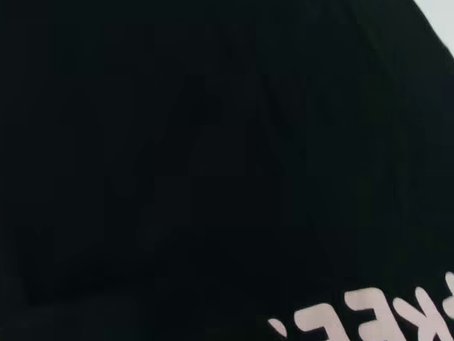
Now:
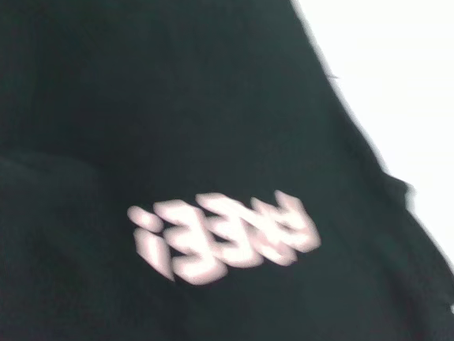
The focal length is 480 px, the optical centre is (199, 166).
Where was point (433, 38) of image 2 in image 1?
out of view
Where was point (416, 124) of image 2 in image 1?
out of view
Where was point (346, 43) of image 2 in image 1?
out of view
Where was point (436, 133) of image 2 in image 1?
out of view
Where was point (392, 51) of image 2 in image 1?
out of view
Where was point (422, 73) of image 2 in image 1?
out of view
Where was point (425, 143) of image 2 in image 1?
out of view
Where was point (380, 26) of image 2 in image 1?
out of view
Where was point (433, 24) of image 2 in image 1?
out of view
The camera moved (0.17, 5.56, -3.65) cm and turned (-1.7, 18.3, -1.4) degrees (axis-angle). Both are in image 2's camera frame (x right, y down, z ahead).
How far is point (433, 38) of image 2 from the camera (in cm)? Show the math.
In image 1: out of view, so can't triangulate
Estimated depth ≈ 85.1 cm
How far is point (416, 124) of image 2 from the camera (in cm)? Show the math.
In image 1: out of view, so can't triangulate
Estimated depth ≈ 76.4 cm
